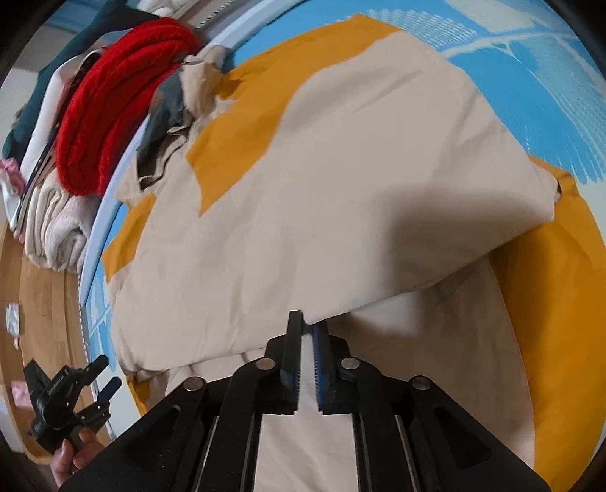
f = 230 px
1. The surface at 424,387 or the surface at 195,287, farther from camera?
surface at 195,287
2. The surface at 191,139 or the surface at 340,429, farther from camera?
surface at 191,139
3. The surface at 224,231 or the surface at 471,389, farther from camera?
surface at 224,231
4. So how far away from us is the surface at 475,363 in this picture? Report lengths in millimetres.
92
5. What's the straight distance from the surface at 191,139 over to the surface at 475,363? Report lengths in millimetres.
326
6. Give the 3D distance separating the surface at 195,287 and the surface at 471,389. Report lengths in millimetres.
204
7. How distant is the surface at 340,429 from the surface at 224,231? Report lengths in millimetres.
156
